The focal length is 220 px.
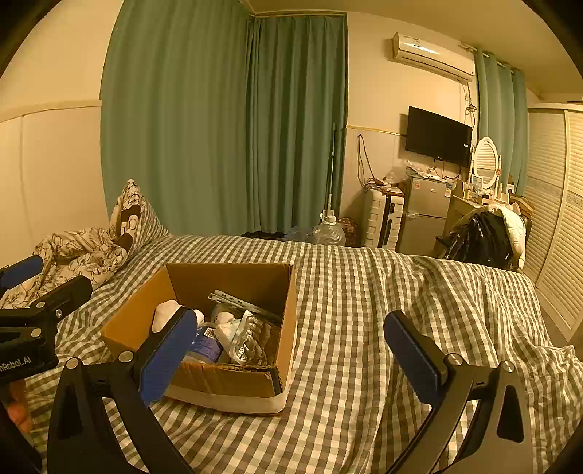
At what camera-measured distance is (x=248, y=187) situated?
213.0cm

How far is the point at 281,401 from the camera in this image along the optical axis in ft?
0.613

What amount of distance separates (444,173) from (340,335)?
6.954ft

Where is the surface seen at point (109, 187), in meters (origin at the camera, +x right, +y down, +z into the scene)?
(-0.664, -0.210, 0.601)

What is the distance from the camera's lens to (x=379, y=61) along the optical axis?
4.813 ft

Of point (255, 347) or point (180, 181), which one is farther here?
point (180, 181)

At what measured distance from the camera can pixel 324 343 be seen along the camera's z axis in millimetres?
323

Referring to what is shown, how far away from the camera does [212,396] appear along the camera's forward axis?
0.176 m

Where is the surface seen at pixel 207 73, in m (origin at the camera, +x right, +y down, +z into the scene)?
(-0.538, -1.095, 1.058)

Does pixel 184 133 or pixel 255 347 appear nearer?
pixel 255 347

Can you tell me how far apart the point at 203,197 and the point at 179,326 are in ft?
4.578

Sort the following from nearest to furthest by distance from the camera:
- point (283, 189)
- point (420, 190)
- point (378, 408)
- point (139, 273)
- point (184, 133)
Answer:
1. point (378, 408)
2. point (139, 273)
3. point (184, 133)
4. point (420, 190)
5. point (283, 189)

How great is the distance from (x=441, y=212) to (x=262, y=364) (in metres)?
1.868

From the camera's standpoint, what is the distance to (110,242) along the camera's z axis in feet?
1.502

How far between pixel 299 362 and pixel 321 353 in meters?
0.038

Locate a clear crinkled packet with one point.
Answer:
(251, 339)

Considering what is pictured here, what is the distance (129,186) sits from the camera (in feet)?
1.535

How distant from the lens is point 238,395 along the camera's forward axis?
0.565 feet
